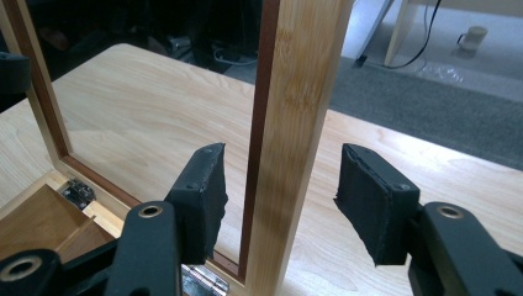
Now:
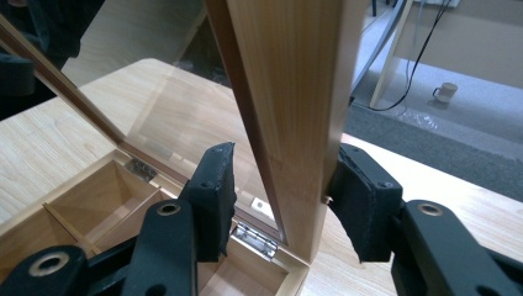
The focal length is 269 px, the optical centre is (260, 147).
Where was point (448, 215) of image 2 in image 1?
on the gripper
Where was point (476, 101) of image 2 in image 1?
[511, 44]
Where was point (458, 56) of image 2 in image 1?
out of view
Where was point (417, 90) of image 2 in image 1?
[438, 40]
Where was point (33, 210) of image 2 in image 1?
out of view
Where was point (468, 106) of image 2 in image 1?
[500, 51]
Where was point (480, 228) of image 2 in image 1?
[509, 226]
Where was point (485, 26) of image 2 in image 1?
out of view
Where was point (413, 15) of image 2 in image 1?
out of view
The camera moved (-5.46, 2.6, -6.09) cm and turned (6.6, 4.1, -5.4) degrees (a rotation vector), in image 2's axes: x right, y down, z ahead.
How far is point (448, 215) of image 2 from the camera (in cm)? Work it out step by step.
Match in image 1: it moves with the camera, so can't triangulate
Depth ≈ 6.5 cm
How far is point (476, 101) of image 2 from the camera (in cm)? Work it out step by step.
Match in image 1: (511, 44)
Lens distortion: small
Without the rotation = (511, 44) rotated by (-6.6, -4.1, 5.4) degrees = (477, 104)
Shift in y = 104 - 101 = 3 px, too small to triangulate
Depth ≈ 169.8 cm
